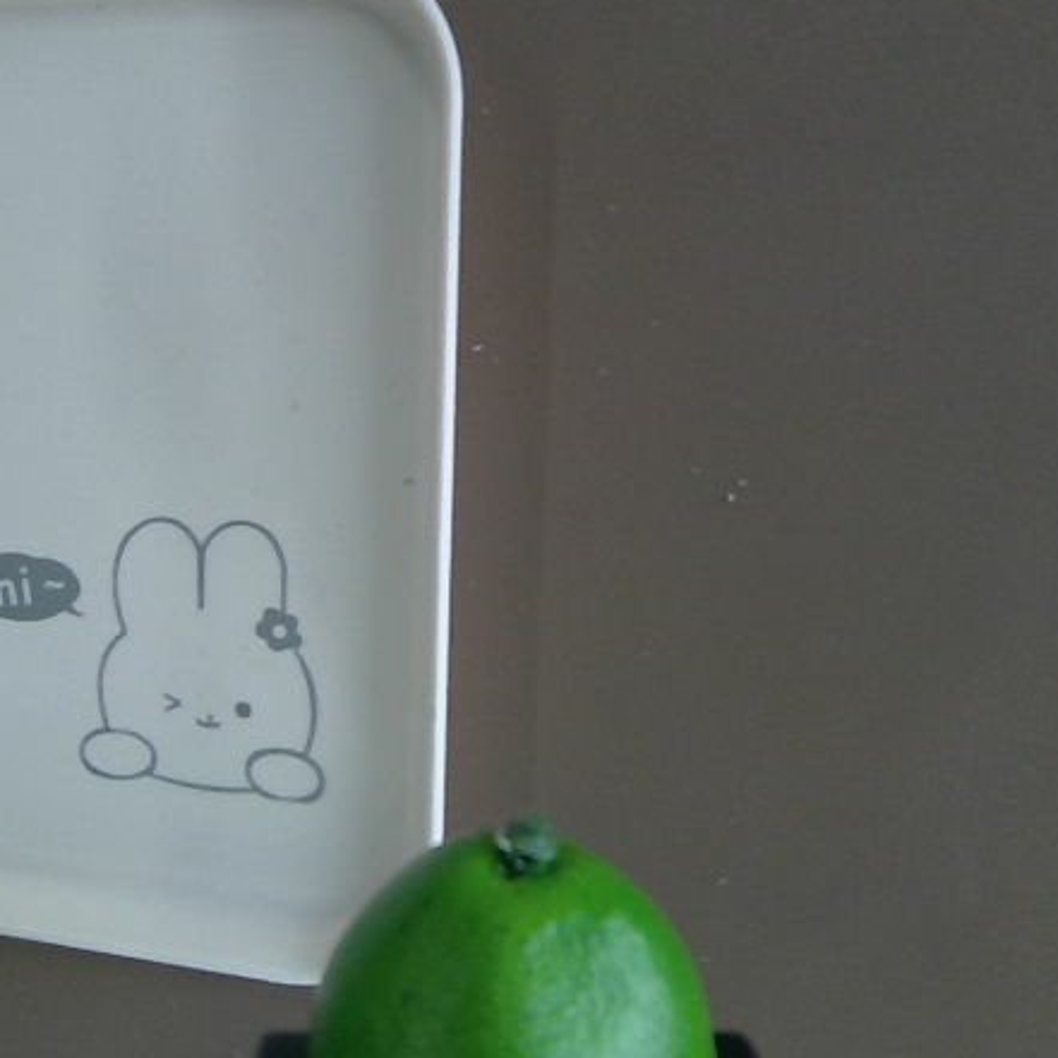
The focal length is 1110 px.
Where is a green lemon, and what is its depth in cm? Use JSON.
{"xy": [512, 944], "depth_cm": 11.2}
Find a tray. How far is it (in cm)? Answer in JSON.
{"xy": [49, 248], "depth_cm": 25.3}
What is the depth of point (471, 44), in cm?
22.7
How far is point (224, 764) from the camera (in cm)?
25.4
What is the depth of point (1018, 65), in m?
0.203
